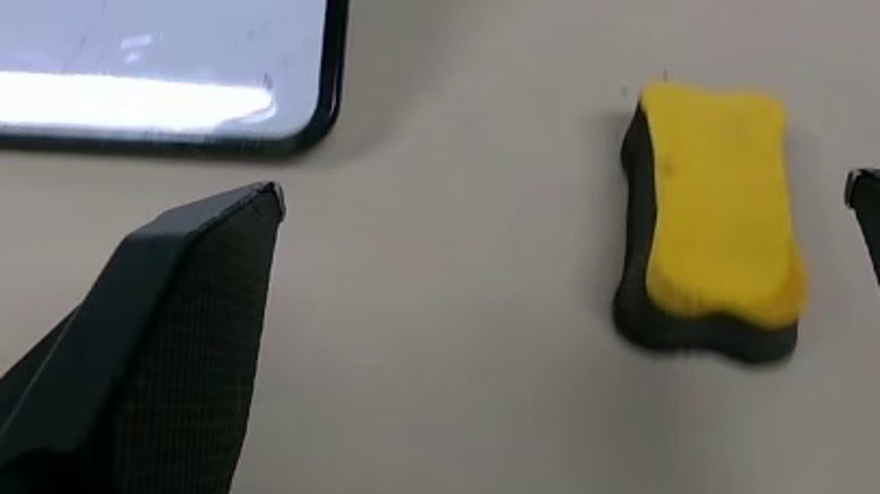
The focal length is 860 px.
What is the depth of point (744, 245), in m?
0.176
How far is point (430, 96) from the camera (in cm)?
22.7
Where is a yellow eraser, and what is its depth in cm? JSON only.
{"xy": [716, 274], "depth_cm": 17.1}
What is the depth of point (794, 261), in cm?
17.5
